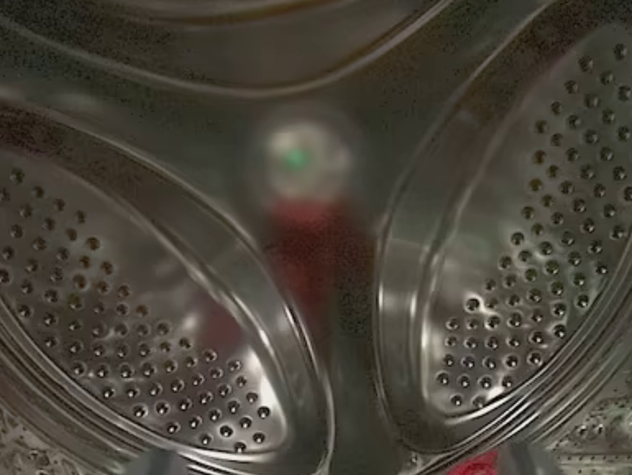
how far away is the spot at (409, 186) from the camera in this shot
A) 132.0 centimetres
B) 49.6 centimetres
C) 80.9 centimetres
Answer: B
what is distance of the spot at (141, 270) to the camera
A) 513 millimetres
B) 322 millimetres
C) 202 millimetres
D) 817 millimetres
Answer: A
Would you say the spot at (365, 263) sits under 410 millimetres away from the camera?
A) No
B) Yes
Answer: A
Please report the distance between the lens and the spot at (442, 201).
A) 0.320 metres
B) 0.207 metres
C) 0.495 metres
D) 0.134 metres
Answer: C
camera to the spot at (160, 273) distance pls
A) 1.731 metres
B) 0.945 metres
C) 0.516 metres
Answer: C
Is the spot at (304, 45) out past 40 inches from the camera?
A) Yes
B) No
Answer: B
